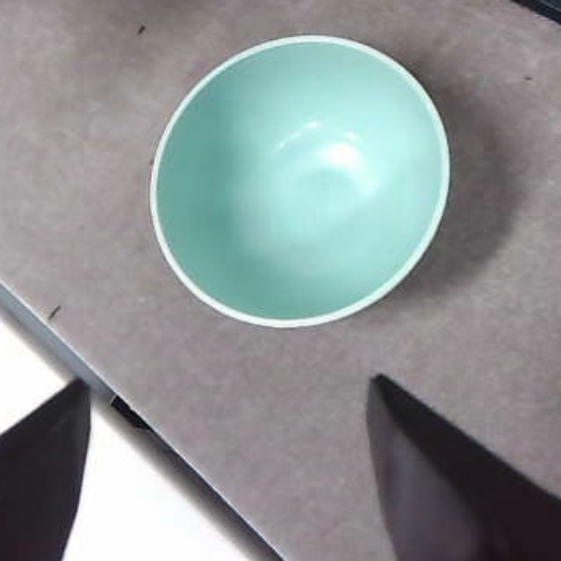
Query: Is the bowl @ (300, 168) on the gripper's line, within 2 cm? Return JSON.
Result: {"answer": false}
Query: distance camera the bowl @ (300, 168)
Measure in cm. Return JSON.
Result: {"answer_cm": 34.2}
